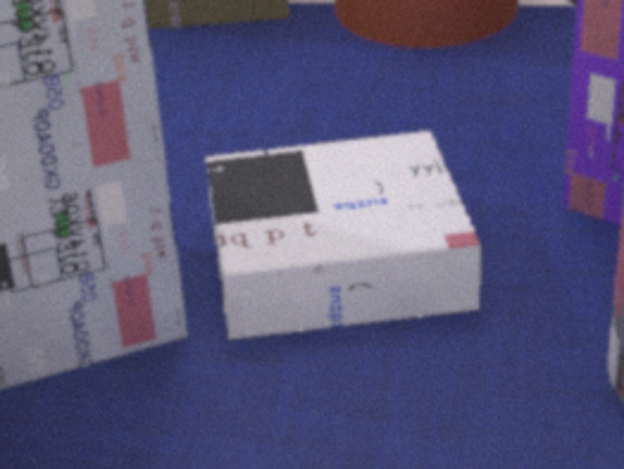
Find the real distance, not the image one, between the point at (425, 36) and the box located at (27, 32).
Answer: 27.3 cm.
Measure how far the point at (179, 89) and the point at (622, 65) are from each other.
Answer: 21.1 cm.
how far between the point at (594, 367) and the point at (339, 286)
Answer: 8.4 cm.
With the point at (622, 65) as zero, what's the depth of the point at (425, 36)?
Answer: 15.0 cm.
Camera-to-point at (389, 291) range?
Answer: 42.5 cm.
